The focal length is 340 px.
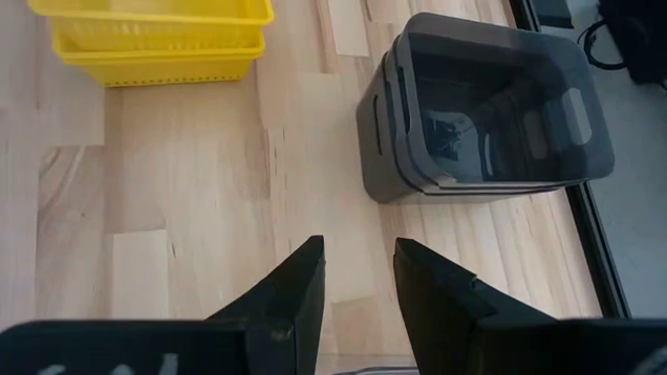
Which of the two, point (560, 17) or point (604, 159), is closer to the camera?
point (604, 159)

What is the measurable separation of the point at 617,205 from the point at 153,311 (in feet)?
6.747

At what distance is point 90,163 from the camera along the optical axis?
0.284 metres

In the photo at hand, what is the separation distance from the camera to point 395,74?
28.3 centimetres

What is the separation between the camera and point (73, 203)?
274 mm

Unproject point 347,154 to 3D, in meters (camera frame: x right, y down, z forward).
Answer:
(0.015, -0.035, 0.363)

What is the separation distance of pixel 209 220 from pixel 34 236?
0.129 m

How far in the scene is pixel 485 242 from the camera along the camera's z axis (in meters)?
0.390

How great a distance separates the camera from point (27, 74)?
0.287 metres

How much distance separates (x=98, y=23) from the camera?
23.1cm

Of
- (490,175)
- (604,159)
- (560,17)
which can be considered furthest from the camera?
(560,17)

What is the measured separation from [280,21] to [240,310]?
383 mm

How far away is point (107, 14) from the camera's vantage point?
0.228 metres

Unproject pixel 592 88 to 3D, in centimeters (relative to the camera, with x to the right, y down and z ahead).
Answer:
(24.7, -9.5, 32.4)

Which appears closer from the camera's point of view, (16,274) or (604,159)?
(16,274)

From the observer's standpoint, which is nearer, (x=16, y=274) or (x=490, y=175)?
(x=16, y=274)

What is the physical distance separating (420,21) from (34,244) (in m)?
0.351

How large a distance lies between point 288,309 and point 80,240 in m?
0.286

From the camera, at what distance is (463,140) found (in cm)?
41.1

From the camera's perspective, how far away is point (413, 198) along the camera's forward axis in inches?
12.92

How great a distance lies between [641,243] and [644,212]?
0.174m

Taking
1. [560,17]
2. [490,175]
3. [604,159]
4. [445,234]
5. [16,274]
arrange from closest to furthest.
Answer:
1. [16,274]
2. [604,159]
3. [445,234]
4. [490,175]
5. [560,17]

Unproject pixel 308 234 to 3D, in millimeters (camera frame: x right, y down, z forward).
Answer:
(-24, 45, 328)
